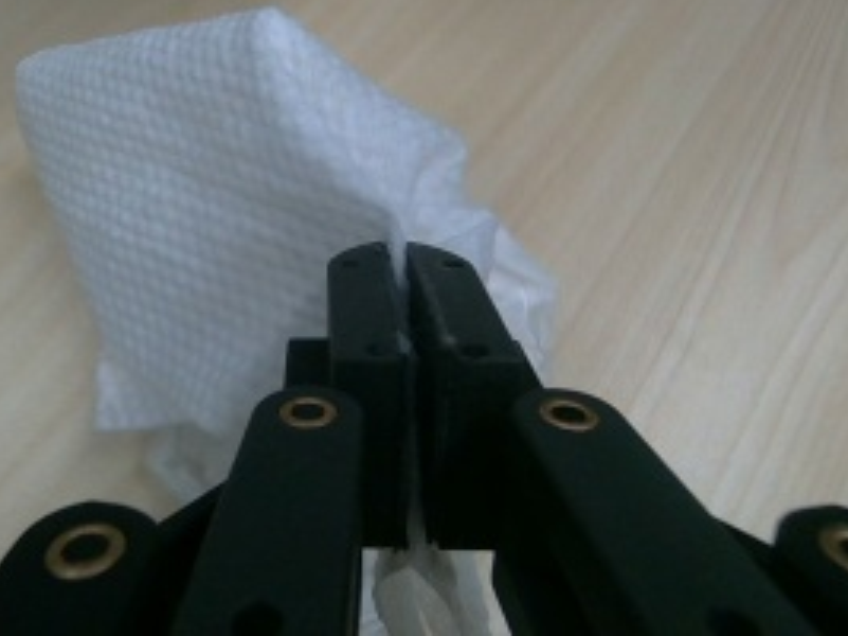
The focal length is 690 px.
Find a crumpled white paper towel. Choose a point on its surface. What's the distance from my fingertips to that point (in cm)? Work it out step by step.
Where the fingertips would meet: pixel (392, 300), depth: about 11.4 cm
Crumpled white paper towel: pixel (214, 192), depth: about 13.6 cm
Ahead = object depth - fingertip depth = 13.6 - 11.4 = 2.2 cm
Right of the fingertips: about -3.3 cm
Down from the fingertips: about -2.0 cm
Straight-line distance = sqrt(ahead^2 + right^2 + down^2) = sqrt(2.2^2 + (-3.3)^2 + (-2.0)^2) = 4.4 cm
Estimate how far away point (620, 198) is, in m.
0.189
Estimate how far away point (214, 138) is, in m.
0.130
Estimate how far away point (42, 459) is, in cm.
15.7
